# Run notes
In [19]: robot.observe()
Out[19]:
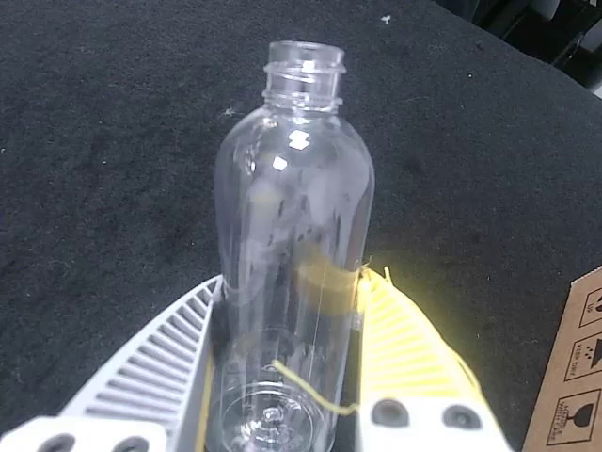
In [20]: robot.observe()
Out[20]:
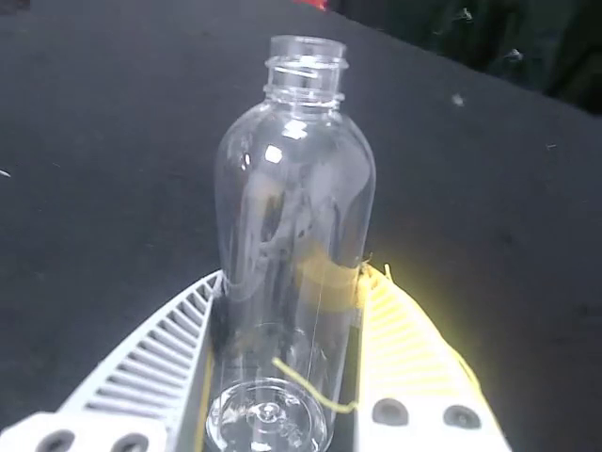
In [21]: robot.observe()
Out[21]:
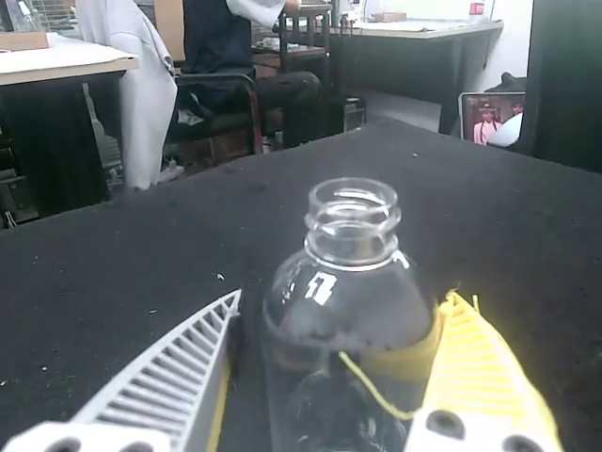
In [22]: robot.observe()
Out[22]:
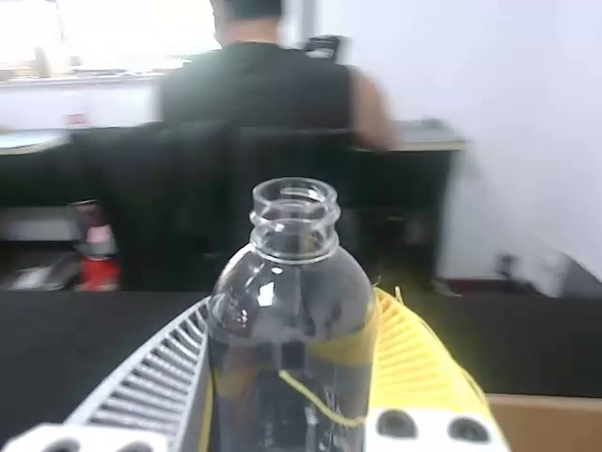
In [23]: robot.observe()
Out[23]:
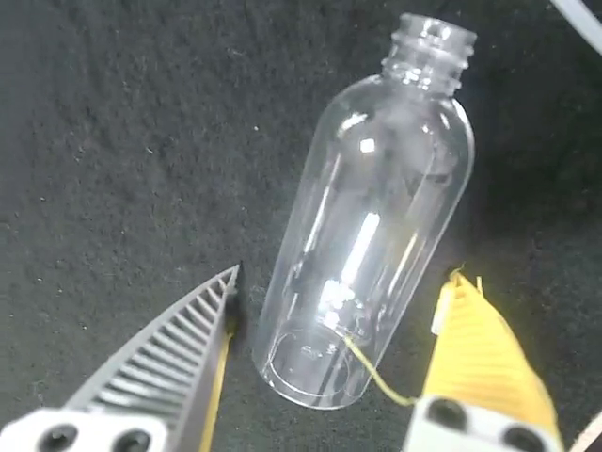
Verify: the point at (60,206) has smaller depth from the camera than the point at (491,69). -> no
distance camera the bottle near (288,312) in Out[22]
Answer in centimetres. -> 10.1 centimeters
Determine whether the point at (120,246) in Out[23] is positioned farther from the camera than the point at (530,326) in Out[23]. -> yes
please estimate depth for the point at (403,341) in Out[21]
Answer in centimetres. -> 10.7 centimeters
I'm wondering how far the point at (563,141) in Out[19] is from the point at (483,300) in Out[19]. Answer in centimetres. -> 17.0 centimeters
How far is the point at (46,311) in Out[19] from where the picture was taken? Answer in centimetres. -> 17.6 centimeters
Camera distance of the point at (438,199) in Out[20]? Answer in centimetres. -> 29.1 centimeters
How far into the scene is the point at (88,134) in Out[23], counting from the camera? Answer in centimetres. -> 21.8 centimeters
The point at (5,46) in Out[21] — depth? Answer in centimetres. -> 101.0 centimeters
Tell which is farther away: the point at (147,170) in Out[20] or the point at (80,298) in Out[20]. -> the point at (147,170) in Out[20]
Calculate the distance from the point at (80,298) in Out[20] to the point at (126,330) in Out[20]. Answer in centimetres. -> 3.3 centimeters
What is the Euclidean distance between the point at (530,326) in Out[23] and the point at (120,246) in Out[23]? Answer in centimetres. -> 19.9 centimeters
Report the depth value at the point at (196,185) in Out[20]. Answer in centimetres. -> 28.1 centimeters
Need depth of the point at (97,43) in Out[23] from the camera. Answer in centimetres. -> 20.0 centimeters
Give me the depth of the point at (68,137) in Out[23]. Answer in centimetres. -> 22.5 centimeters
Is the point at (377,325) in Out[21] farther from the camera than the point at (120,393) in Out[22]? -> yes
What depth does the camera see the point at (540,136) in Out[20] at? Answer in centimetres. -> 34.4 centimeters
